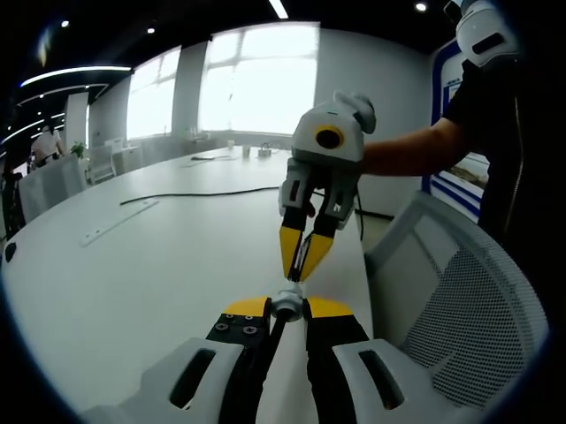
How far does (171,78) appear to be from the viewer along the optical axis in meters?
2.224

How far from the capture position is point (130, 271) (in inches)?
8.75

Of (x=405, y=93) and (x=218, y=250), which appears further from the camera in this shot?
(x=405, y=93)

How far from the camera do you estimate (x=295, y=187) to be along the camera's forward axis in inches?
7.83

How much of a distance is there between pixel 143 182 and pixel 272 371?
2.774ft

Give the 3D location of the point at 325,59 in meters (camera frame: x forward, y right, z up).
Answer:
(1.721, 0.497, 1.934)

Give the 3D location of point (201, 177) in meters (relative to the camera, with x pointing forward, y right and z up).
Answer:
(0.727, -0.361, 0.151)

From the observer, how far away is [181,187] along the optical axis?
1.977 feet

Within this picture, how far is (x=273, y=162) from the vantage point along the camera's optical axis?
1.174 meters

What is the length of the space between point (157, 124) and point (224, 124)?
155.9cm

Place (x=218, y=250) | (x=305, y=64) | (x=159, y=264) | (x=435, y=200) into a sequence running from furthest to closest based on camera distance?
1. (x=305, y=64)
2. (x=218, y=250)
3. (x=159, y=264)
4. (x=435, y=200)

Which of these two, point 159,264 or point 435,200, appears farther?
point 159,264

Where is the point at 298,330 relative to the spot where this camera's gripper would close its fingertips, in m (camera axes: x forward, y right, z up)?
(0.077, 0.011, -0.083)

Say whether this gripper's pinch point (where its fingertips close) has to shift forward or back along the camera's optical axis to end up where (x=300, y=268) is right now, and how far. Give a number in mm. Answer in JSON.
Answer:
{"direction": "forward", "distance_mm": 62}

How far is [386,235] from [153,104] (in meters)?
4.138

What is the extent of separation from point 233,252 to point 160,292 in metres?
0.149

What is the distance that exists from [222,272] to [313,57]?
8.597 feet

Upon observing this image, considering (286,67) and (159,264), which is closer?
(159,264)

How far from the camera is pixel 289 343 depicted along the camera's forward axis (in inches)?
6.93

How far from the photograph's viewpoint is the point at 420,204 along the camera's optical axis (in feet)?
0.860

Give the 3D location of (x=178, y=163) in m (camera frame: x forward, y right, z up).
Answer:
(0.986, -0.664, 0.306)

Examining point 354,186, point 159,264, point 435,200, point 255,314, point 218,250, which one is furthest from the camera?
point 218,250

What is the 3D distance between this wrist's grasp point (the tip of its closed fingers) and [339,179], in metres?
0.139

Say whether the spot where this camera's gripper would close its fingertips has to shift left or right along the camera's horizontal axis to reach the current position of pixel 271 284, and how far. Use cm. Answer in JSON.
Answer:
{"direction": "left", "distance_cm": 2.6}

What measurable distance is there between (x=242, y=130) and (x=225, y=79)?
90.3cm

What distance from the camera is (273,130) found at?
2.330 m

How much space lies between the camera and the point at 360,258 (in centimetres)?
33.6
